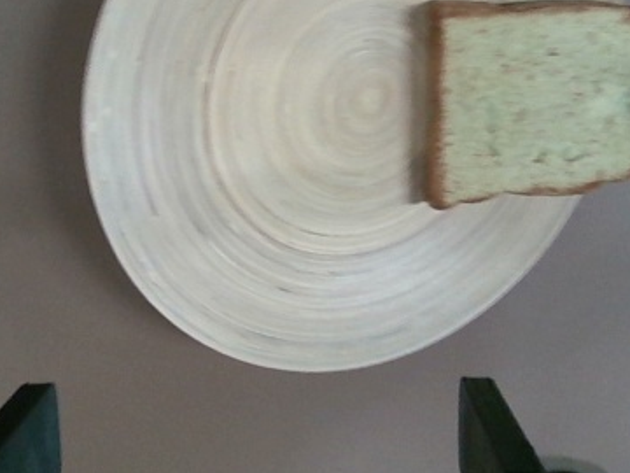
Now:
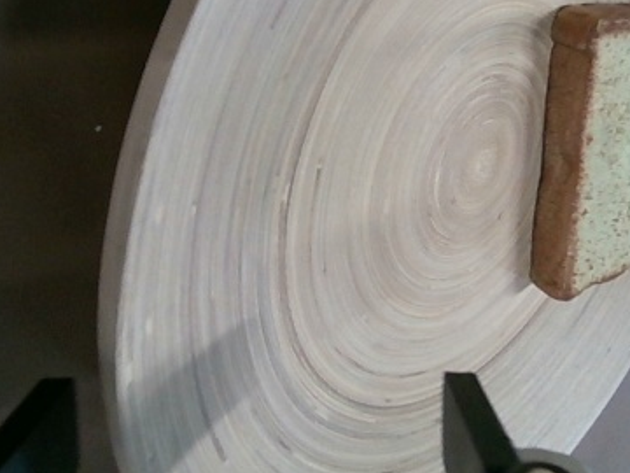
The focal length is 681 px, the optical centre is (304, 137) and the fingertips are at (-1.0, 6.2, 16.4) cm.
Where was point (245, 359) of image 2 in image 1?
[175, 166]
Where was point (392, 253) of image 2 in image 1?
[294, 141]
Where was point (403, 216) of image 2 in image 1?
[302, 119]
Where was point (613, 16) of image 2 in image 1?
[459, 6]
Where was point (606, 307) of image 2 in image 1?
[494, 236]
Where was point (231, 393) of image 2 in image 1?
[164, 179]
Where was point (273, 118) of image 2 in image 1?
[190, 28]
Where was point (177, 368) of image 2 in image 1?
[126, 144]
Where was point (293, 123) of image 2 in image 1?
[209, 37]
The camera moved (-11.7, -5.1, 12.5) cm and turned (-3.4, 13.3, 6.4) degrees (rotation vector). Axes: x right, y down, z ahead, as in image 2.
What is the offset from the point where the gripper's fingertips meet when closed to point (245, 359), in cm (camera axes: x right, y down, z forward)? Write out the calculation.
In image 1: (175, 166)
Lens distortion: small
With the camera's turn undone = (175, 166) rotated by (3.4, -13.3, -6.4) degrees = (3, 151)
Shift in x = 3 - 245 = -242 px
Pixels from centre = 3 - 304 = -301 px
Depth = (focal length * move right - pixels from centre * move ahead) / shift = (681 * (-11.7) - (-301) * 12.5) / (-242) = (-7967.7 - (-3762.5)) / (-242) = -4205.2 / (-242) = 17.4 cm
Right of the camera = (x - centre x) * depth / focal length = (245 - 304) * 17.4 / 681 = -1.5 cm
Down from the camera = (y - centre y) * depth / focal length = (359 - 137) * 17.4 / 681 = 5.7 cm
From the fingertips = (right, down, depth) - fingertips = (-1.5, 5.7, 17.4) - (-1.0, 6.2, 16.4) = (-0.5, -0.5, 1.0) cm
Between the fingers? maybe
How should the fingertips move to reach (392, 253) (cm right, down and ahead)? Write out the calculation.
In image 1: (294, 141)
Lens distortion: small
With the camera's turn undone = (294, 141) rotated by (3.4, -13.3, -6.4) degrees = (131, 110)
Shift in x = 131 - 392 = -261 px
Pixels from centre = 131 - 304 = -173 px
Depth = (focal length * move right - pixels from centre * move ahead) / shift = (681 * (-11.7) - (-173) * 12.5) / (-261) = (-7967.7 - (-2162.5)) / (-261) = -5805.2 / (-261) = 22.2 cm
Right of the camera = (x - centre x) * depth / focal length = (392 - 304) * 22.2 / 681 = 2.9 cm
Down from the camera = (y - centre y) * depth / focal length = (253 - 137) * 22.2 / 681 = 3.8 cm
From the fingertips = (right, down, depth) - fingertips = (2.9, 3.8, 22.2) - (-1.0, 6.2, 16.4) = (3.9, -2.4, 5.8) cm
Between the fingers? no
